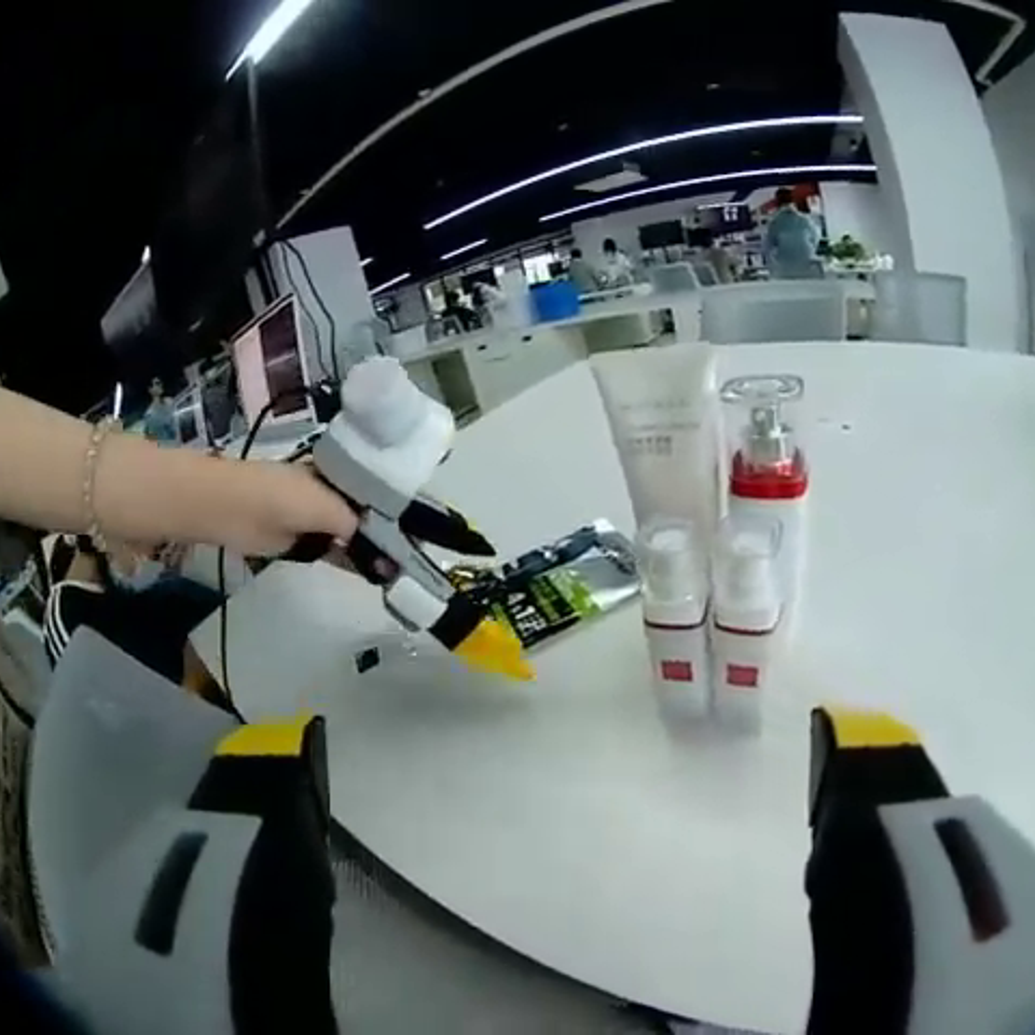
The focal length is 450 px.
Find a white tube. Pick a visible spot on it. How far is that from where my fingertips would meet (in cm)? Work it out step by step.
Where the fingertips would meet: at (605, 701), depth: about 12.8 cm
White tube: at (660, 399), depth: about 20.2 cm
Forward = object depth - fingertip depth = 20.2 - 12.8 = 7.4 cm
Right of the fingertips: about 3.2 cm
Down from the fingertips: about -10.9 cm
Total distance = sqrt(forward^2 + right^2 + down^2) = sqrt(7.4^2 + 3.2^2 + (-10.9)^2) = 13.6 cm
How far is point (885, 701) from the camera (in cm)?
19.2
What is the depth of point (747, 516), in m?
0.20
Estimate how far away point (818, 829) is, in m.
0.06
